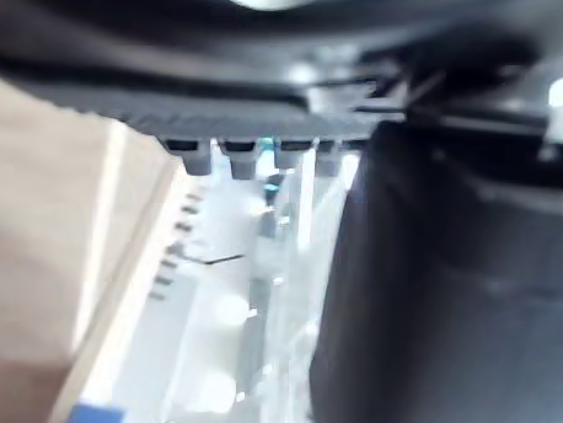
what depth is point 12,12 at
Roughly 5.1 centimetres
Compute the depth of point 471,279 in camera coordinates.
Roughly 4.6 centimetres
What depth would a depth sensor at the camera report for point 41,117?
Roughly 15.6 centimetres
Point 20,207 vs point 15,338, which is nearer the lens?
Point 20,207
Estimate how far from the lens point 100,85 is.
Roughly 6.0 centimetres
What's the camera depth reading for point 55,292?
Roughly 21.9 centimetres
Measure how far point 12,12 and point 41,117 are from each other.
Roughly 12.4 centimetres
